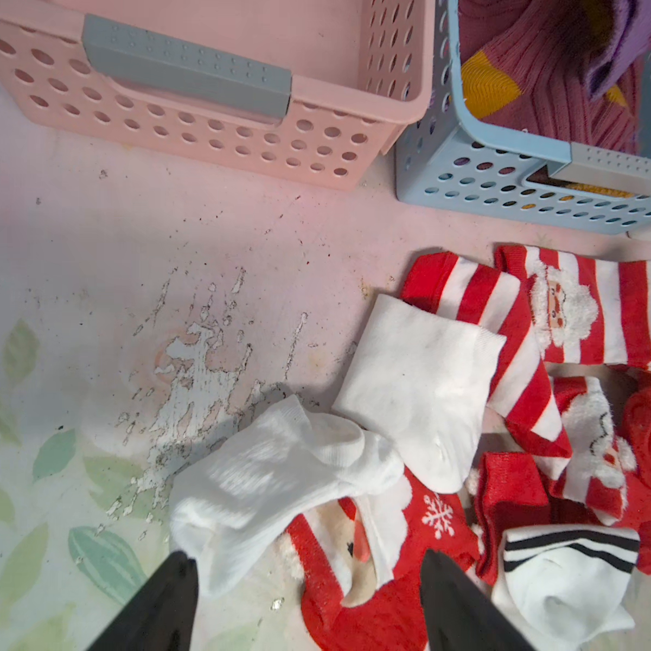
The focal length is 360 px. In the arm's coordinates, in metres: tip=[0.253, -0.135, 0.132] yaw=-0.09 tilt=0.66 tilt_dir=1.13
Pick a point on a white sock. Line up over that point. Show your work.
White sock: at (302, 459)
Where the gripper would land: (264, 483)
Gap right in the image: about 0.019 m
Gap up in the image: about 0.009 m
Image right, in the arm's axes = (cos(yaw), sin(yaw)) = (cos(-0.09), sin(-0.09)) = (0.996, -0.090)
Image up, in the arm's axes = (-sin(yaw), cos(yaw)) = (0.090, 0.996)
Move = gap right * image right + gap up * image up = 0.019 * (0.996, -0.090) + 0.009 * (0.090, 0.996) = (0.020, 0.007) m
New position = tip + move = (0.253, -0.135) + (0.020, 0.007) = (0.273, -0.128) m
Distance to move = sqrt(0.020^2 + 0.007^2) = 0.021 m
Lined up to begin with (within 0.02 m)? 0.021 >= 0.02, so no
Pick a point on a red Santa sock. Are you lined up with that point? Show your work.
Red Santa sock: at (613, 313)
Where the gripper would land: (264, 483)
Gap right in the image: about 0.257 m
Gap up in the image: about 0.097 m
Image right, in the arm's axes = (cos(yaw), sin(yaw)) = (cos(-0.09), sin(-0.09)) = (0.996, -0.090)
Image up, in the arm's axes = (-sin(yaw), cos(yaw)) = (0.090, 0.996)
Move = gap right * image right + gap up * image up = 0.257 * (0.996, -0.090) + 0.097 * (0.090, 0.996) = (0.265, 0.073) m
New position = tip + move = (0.253, -0.135) + (0.265, 0.073) = (0.518, -0.062) m
Distance to move = sqrt(0.265^2 + 0.073^2) = 0.275 m
Lined up (within 0.02 m)? 0.275 >= 0.02, so no
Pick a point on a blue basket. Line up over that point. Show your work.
Blue basket: at (465, 164)
Where the gripper would land: (264, 483)
Gap right in the image: about 0.107 m
Gap up in the image: about 0.160 m
Image right, in the arm's axes = (cos(yaw), sin(yaw)) = (cos(-0.09), sin(-0.09)) = (0.996, -0.090)
Image up, in the arm's axes = (-sin(yaw), cos(yaw)) = (0.090, 0.996)
Move = gap right * image right + gap up * image up = 0.107 * (0.996, -0.090) + 0.160 * (0.090, 0.996) = (0.121, 0.150) m
New position = tip + move = (0.253, -0.135) + (0.121, 0.150) = (0.374, 0.015) m
Distance to move = sqrt(0.121^2 + 0.150^2) = 0.193 m
Lined up to begin with (within 0.02 m)? 0.193 >= 0.02, so no
